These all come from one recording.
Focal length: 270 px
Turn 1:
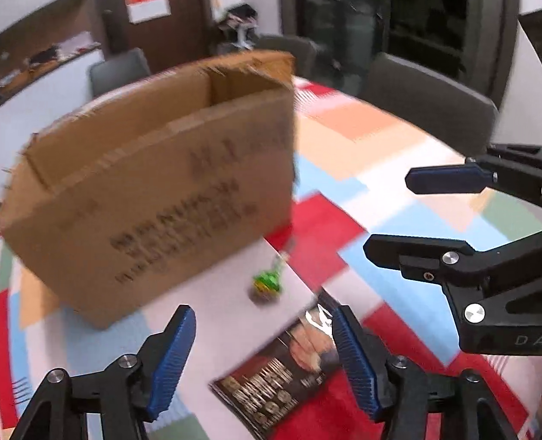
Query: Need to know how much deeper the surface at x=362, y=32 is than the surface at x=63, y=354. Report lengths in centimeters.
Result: approximately 104.3 cm
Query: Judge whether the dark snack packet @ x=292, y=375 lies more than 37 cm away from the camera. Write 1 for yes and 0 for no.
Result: 0
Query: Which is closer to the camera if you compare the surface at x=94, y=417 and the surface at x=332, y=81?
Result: the surface at x=94, y=417
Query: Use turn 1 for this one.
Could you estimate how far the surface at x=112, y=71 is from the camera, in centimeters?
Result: approximately 120.3 cm
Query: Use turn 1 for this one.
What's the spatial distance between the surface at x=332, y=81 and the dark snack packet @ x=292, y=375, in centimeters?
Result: approximately 192.0 cm
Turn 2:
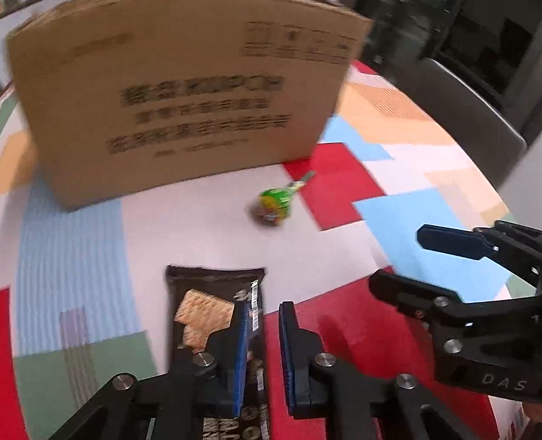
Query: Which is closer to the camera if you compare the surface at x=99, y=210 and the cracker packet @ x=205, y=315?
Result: the cracker packet @ x=205, y=315
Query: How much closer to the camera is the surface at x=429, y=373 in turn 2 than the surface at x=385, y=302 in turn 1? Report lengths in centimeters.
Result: 6.7 cm
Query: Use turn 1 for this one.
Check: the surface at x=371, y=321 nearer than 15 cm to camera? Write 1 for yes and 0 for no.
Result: 0
